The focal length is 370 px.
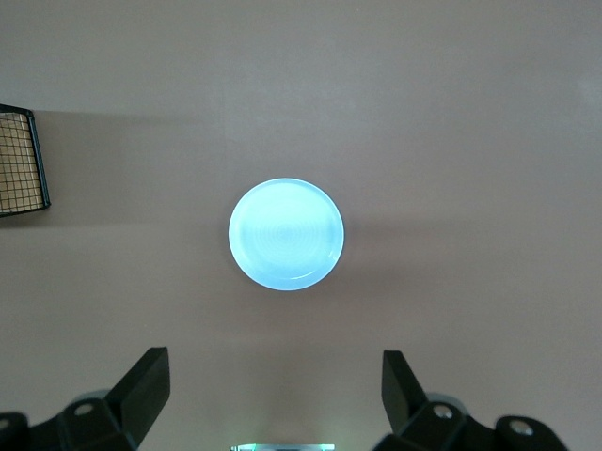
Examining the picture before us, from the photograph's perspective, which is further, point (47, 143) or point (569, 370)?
point (569, 370)

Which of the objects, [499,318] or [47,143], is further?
[499,318]

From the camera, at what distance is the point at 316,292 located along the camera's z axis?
627mm

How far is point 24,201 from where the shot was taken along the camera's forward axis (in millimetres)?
576

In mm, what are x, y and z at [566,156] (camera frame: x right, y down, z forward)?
(417, -112, 571)

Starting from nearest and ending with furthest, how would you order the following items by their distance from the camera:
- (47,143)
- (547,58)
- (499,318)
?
1. (547,58)
2. (47,143)
3. (499,318)

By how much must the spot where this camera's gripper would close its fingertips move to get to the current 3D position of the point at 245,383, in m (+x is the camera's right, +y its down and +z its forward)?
(-0.094, 0.228, 0.500)

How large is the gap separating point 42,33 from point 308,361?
683mm

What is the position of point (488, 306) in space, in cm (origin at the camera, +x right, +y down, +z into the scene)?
(31.9, 13.8, 62.3)

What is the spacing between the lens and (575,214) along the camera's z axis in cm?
58.9

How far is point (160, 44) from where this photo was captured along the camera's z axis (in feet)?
1.813

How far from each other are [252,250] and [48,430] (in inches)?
19.85

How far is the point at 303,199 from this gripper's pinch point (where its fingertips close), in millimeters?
441

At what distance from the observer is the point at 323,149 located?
57.9 centimetres

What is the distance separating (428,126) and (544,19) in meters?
0.222

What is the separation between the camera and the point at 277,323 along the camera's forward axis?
64.0 cm

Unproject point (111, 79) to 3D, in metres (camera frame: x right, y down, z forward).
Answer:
(-0.300, -0.231, 0.564)

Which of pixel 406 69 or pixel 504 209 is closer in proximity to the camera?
pixel 406 69

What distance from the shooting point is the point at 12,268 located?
2.065 ft

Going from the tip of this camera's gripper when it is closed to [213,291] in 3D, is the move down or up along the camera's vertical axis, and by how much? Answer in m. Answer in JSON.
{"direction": "down", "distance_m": 0.053}

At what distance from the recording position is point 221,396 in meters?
0.670

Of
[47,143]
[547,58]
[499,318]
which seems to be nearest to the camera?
[547,58]

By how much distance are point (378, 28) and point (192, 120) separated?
317 mm

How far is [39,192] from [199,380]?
0.423 metres

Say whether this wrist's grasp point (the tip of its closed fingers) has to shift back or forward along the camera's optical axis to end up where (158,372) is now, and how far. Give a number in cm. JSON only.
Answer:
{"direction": "back", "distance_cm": 2.4}

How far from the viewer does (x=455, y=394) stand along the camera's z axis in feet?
2.159

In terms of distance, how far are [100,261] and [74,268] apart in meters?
0.048
